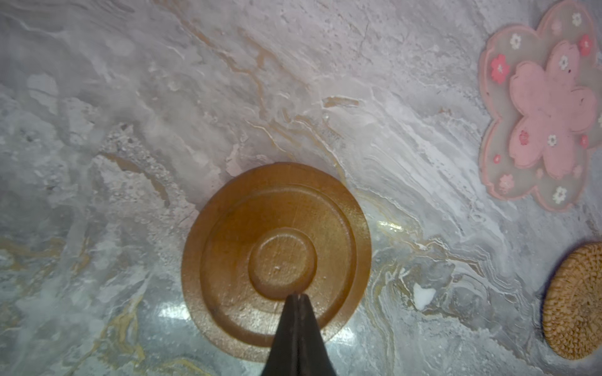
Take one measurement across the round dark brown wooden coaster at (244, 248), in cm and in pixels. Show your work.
Physical size ≈ 11.1 cm
Edge pixels: (182, 290), (368, 229)
Size in pixels = √((368 − 182)² + (290 − 229)²) = 196 px
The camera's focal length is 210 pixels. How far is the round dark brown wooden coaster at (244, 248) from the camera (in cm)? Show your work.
Depth = focal length × physical size / size in pixels = 210 × 11.1 / 196 = 11.9 cm
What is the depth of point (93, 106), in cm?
10.1
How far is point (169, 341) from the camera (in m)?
0.121
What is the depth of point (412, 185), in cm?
14.7
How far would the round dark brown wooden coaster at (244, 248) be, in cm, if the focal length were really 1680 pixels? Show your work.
Depth = focal length × physical size / size in pixels = 1680 × 11.1 / 196 = 95.1 cm
